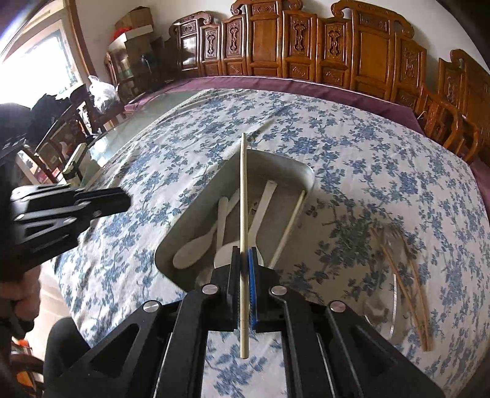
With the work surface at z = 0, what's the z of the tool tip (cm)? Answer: About 10 cm.
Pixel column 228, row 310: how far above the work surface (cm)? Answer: About 14 cm.
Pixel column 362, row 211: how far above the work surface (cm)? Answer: About 0 cm.
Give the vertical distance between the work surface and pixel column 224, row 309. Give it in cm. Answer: About 14 cm.
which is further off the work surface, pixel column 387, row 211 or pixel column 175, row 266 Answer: Pixel column 175, row 266.
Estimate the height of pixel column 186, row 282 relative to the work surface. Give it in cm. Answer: About 2 cm.
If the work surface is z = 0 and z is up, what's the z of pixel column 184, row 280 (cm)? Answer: About 2 cm.
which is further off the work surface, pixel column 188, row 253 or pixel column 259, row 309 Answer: Pixel column 259, row 309.
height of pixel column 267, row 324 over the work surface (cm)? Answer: About 14 cm.
